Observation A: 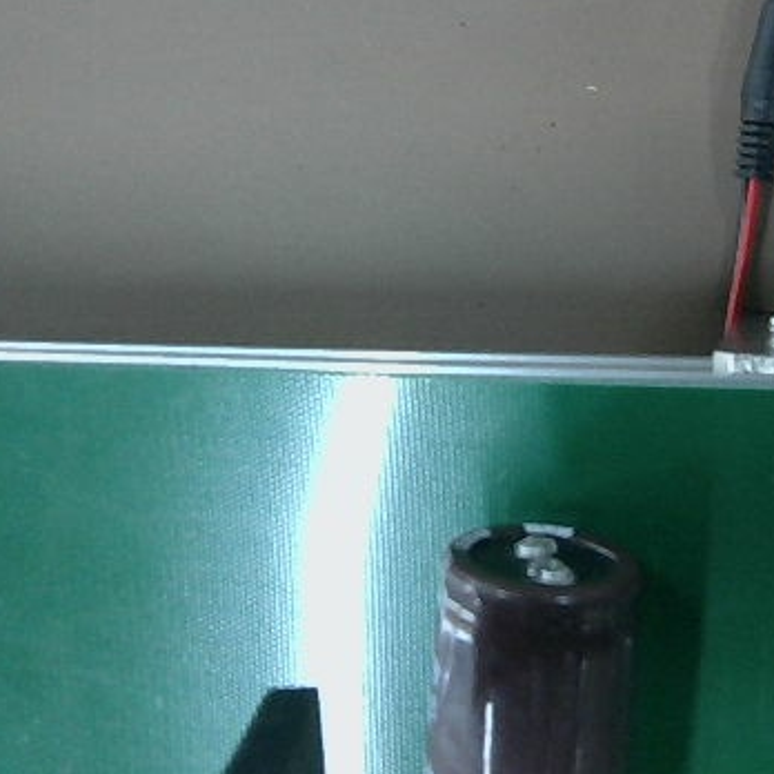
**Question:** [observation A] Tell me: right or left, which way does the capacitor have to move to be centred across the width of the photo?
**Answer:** left

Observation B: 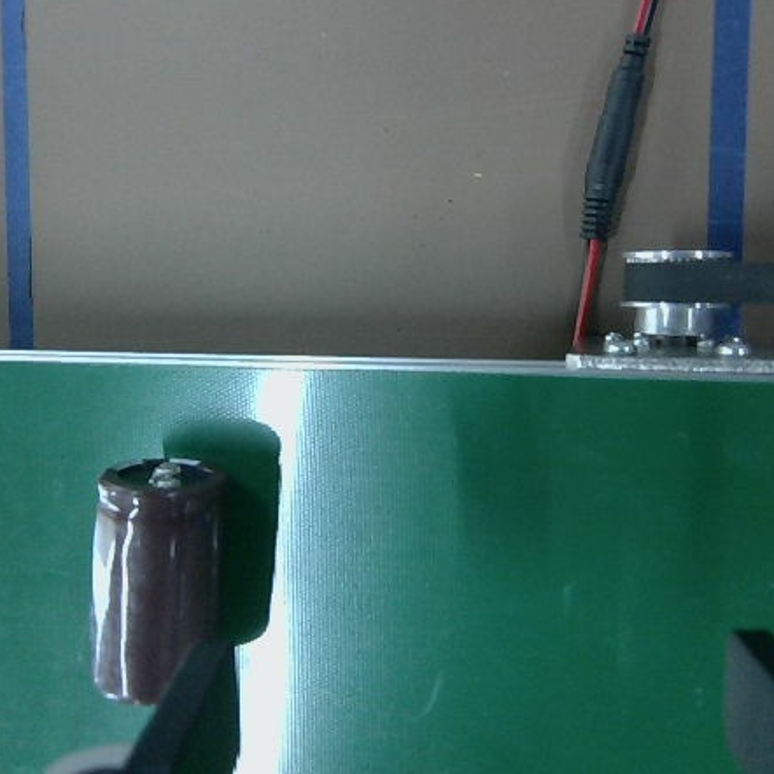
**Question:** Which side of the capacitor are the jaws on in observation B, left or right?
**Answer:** right

